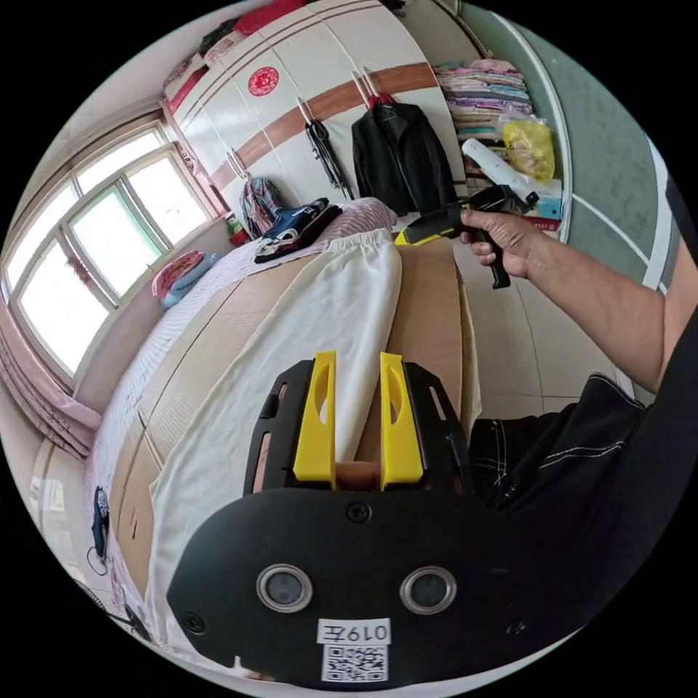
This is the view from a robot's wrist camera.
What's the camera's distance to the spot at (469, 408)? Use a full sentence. From the viewpoint of this photo, the spot at (469, 408) is 9.5 in away.
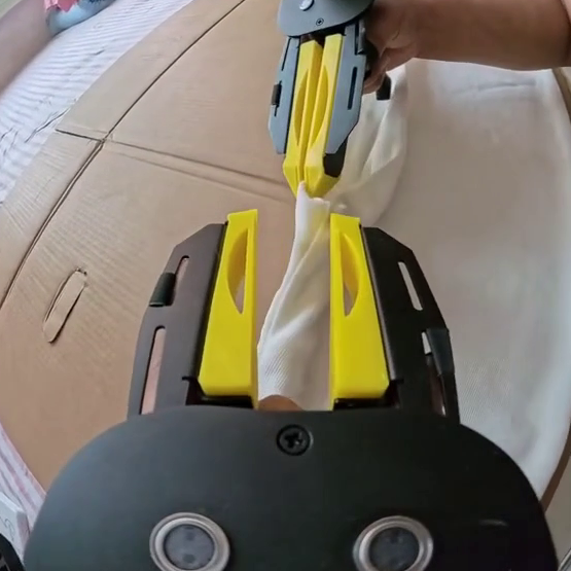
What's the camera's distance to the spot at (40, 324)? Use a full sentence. From the viewpoint of this photo, the spot at (40, 324) is 16.8 in away.
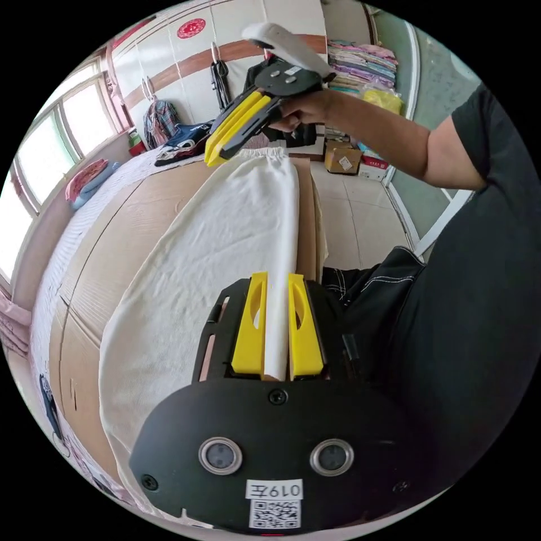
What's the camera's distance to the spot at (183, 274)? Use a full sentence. From the viewpoint of this photo, the spot at (183, 274) is 13.0 in away.
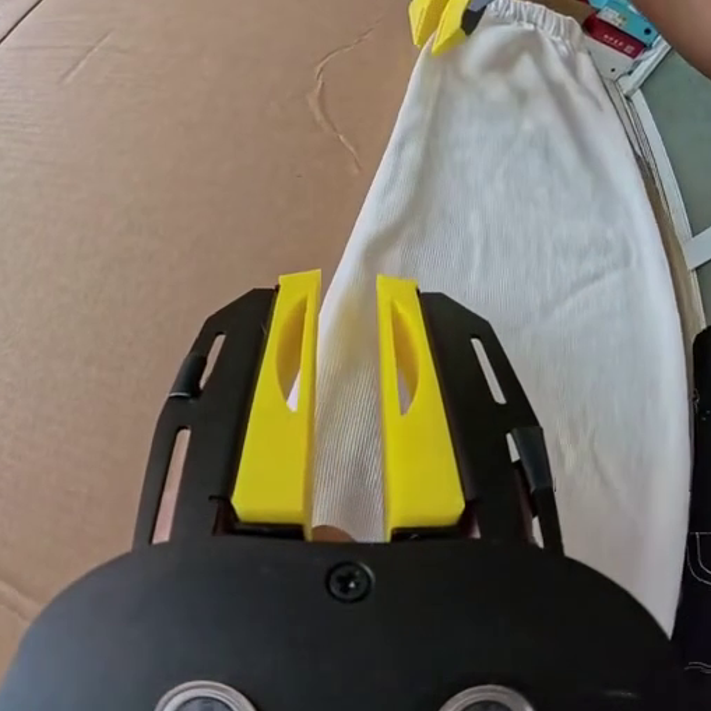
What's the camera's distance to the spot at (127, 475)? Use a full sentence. From the viewpoint of this photo, the spot at (127, 475) is 10.0 in away.
